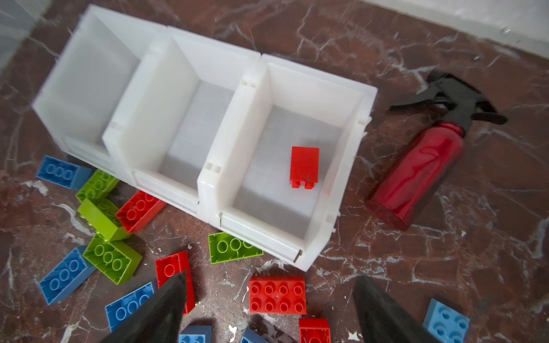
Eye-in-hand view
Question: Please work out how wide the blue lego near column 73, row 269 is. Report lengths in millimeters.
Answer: 38mm

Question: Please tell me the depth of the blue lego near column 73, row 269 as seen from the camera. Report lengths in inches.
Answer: It's roughly 9.8in from the lens.

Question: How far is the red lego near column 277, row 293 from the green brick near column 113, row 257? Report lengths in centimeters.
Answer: Straight line: 21.1cm.

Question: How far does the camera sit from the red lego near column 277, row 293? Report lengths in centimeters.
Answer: The camera is 21.6cm from the red lego near column 277, row 293.

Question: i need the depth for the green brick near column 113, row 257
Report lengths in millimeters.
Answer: Maybe 246mm.

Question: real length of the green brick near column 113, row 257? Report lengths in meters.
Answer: Estimated 0.070m.

